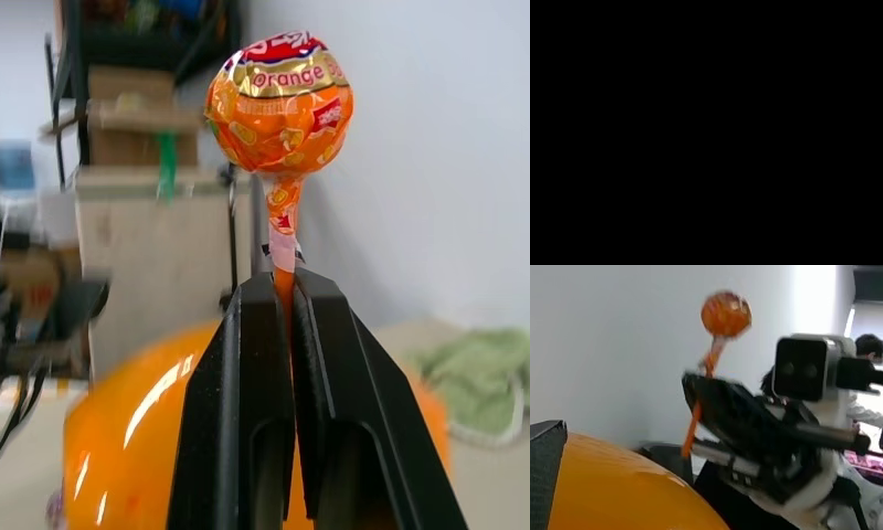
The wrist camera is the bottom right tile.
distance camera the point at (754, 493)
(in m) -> 0.32
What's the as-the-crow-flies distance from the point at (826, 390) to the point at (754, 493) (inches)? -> 3
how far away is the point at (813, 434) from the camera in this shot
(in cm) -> 29
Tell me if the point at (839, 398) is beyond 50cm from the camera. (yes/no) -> no
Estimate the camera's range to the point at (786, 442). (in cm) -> 30
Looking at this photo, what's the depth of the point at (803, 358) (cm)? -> 32
